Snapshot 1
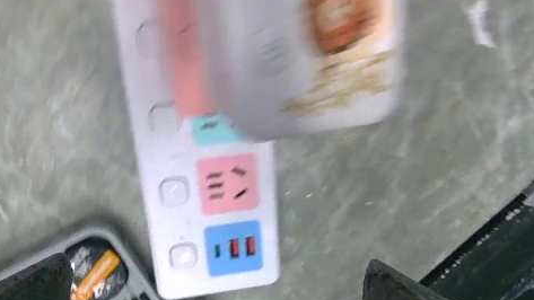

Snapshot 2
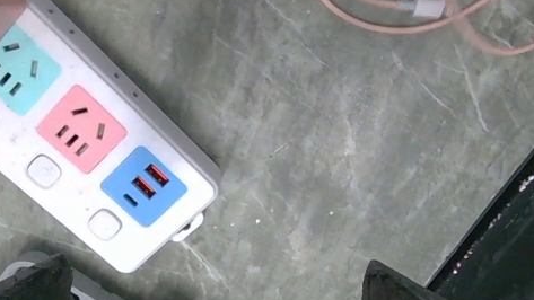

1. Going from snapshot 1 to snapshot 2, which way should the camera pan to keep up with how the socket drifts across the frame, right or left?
Left
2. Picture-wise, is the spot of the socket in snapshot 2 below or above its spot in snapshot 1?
Above
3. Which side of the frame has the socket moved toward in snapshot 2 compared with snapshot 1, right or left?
Left
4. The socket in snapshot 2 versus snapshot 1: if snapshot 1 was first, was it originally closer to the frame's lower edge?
Yes
